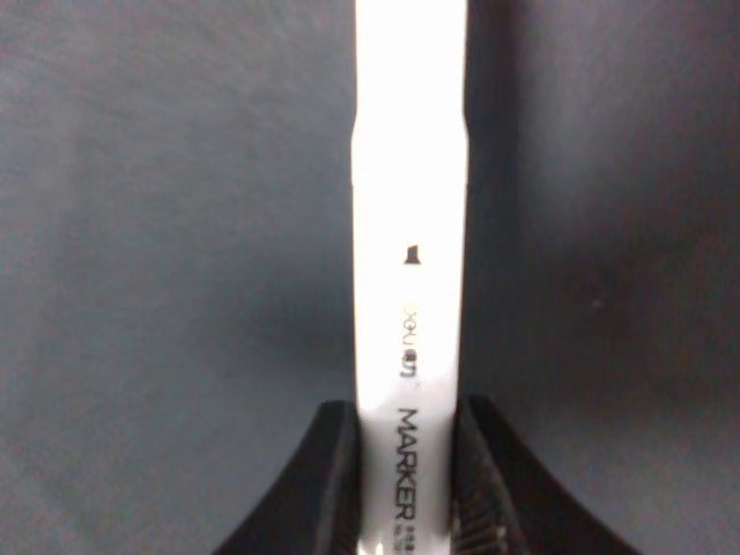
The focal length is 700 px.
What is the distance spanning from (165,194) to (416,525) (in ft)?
0.27

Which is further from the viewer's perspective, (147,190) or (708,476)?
(708,476)

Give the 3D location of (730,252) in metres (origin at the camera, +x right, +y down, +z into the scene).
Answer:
(0.076, -0.004, 0.149)

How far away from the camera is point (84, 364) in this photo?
0.549 feet

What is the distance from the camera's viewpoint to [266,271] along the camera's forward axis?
15.4 centimetres

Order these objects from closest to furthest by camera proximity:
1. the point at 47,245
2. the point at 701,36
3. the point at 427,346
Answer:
the point at 427,346 → the point at 701,36 → the point at 47,245

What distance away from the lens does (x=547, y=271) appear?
0.15 metres

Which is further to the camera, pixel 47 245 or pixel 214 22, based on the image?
pixel 47 245

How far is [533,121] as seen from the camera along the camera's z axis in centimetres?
13.7

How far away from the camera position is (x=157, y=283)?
15.6 cm

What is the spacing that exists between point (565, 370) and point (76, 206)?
0.11 metres

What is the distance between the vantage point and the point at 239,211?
0.15 metres

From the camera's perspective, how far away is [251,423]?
0.17 m

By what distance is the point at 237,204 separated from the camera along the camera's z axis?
147 mm

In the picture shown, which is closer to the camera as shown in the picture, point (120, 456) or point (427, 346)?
point (427, 346)

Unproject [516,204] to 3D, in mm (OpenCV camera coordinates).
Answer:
(30, -14, 144)

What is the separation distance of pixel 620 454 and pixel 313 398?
0.08 metres

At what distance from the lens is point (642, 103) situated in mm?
135

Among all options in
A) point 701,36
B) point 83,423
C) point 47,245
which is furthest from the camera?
point 83,423

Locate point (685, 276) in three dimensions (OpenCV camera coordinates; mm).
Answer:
(67, 1, 152)

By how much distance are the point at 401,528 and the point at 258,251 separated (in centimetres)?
6.8

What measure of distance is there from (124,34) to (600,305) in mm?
111

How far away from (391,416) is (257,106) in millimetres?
67
